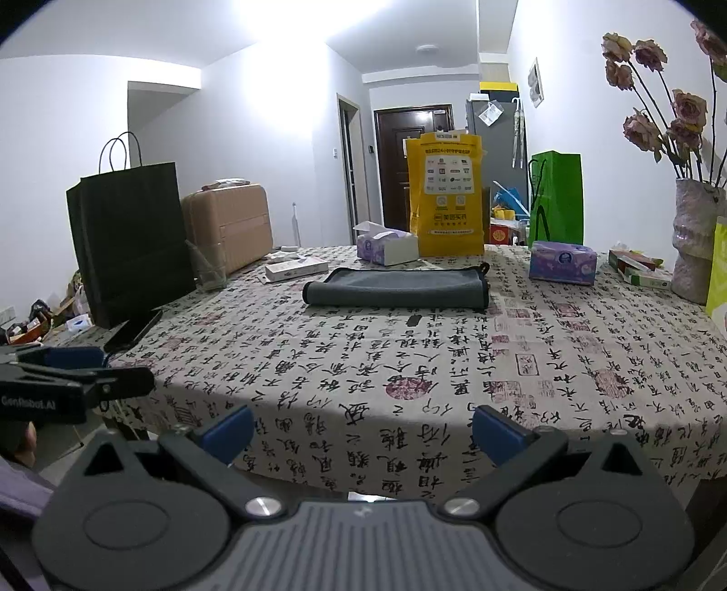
1. distance from camera to the surface at (x=282, y=390)?
13.2 inches.
2. Camera-to-surface at (x=206, y=334) range?
19.4 inches.
3. need distance the surface at (x=282, y=390) to the surface at (x=443, y=217)
23.9 inches.
4. What is the depth value of the surface at (x=445, y=57)?
130.8 inches.
5. The surface at (x=281, y=159) is how far from the camera?
117.0 inches.
6. Distance from the surface at (x=281, y=159) to the surface at (x=206, y=334)?
120.1 inches.
7. Measured from the camera, is the surface at (x=627, y=426) farther than the surface at (x=407, y=366)? Reply YES or NO.
NO.
8. Need depth of the surface at (x=443, y=217) from the camera.
30.2 inches.
